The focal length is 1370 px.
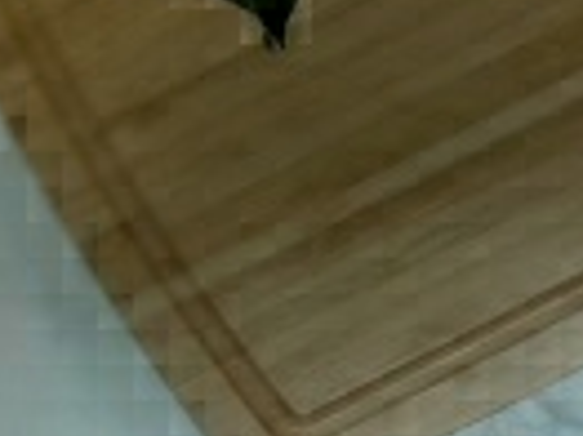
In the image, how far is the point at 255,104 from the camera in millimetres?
406

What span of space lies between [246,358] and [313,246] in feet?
0.123

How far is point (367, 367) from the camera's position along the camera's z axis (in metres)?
0.391

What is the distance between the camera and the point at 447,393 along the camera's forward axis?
0.388 meters

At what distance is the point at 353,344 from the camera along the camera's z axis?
39.3cm

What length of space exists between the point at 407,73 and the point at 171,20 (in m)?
0.071

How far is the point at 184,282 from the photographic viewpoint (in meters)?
0.401

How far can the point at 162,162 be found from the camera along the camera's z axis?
0.406 meters

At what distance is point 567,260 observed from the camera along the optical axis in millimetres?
390

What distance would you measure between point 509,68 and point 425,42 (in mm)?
26

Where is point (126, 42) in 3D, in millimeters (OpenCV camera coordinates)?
(-48, -52, 412)

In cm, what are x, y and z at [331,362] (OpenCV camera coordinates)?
(1.1, 4.2, 39.3)

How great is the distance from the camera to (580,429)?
1.309 ft

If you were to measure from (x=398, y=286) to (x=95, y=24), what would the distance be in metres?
0.119

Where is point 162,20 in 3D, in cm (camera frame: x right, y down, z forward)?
(-3.8, -5.8, 41.2)

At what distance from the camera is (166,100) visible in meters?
0.409
